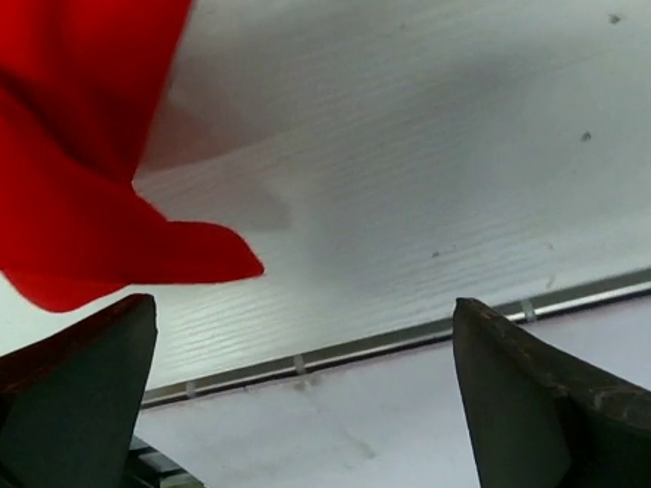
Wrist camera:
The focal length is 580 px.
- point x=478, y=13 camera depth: 14.0 cm
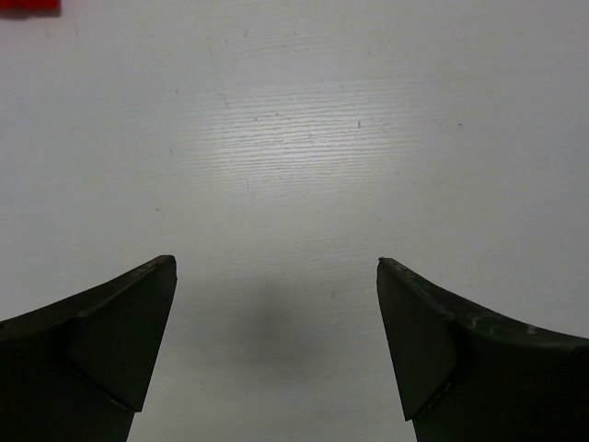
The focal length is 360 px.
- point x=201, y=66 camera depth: 31.4 cm
